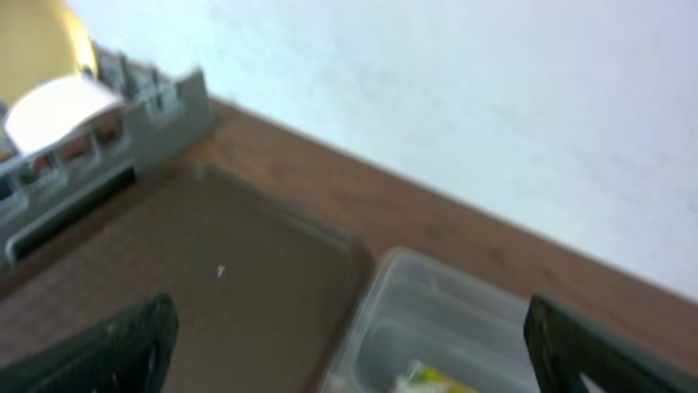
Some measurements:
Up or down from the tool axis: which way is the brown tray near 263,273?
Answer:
down
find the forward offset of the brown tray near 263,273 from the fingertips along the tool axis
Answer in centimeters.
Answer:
24.6
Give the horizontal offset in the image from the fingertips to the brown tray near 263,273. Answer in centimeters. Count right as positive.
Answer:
-9.2
